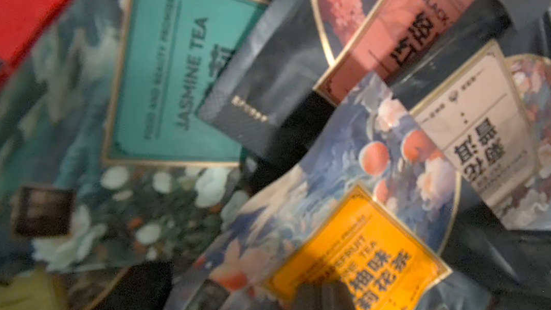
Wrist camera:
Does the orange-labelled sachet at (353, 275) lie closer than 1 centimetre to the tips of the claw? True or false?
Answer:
False.
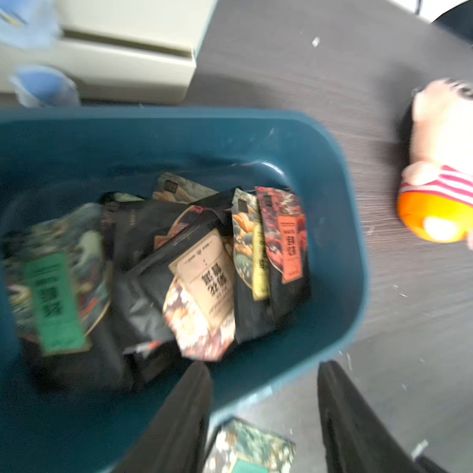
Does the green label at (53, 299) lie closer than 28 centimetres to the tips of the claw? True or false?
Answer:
True.
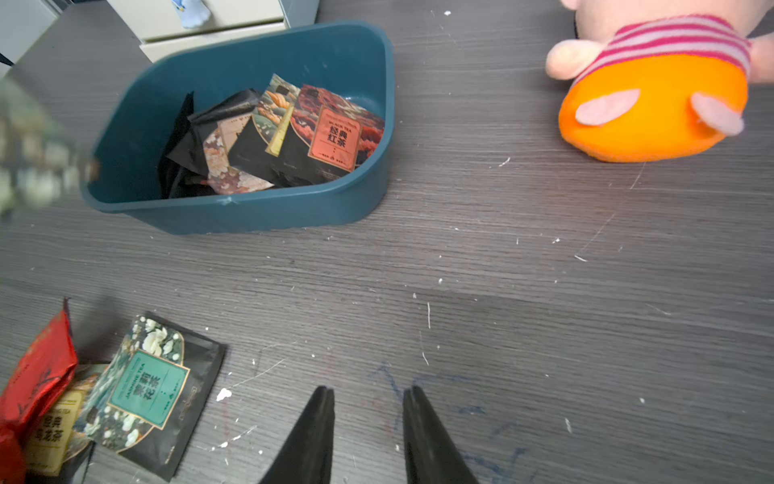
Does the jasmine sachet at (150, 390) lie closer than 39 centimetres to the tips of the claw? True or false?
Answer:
True.
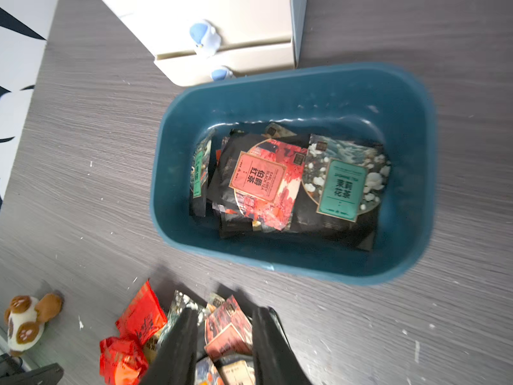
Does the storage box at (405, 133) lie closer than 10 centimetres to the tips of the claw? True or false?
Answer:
False.
